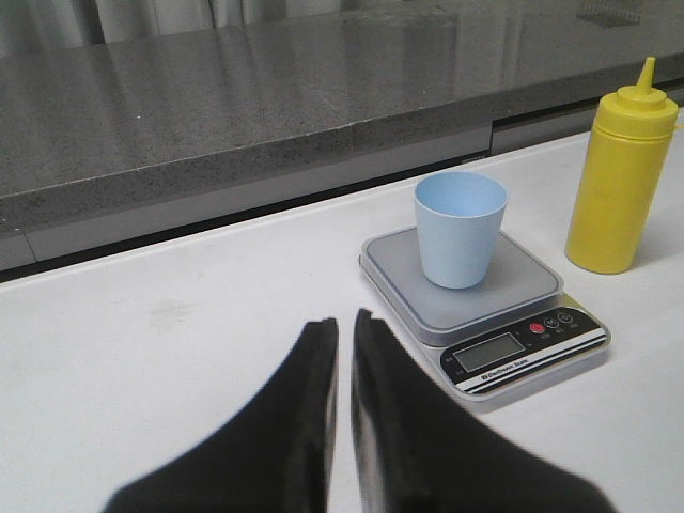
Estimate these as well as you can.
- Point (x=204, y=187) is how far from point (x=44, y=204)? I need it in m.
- around 0.159 m
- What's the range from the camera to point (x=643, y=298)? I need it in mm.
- around 490 mm
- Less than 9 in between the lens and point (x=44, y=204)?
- no
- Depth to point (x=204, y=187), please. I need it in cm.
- around 59.2 cm
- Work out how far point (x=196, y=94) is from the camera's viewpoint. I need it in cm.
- around 74.8 cm
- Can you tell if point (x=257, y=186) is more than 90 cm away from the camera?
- no
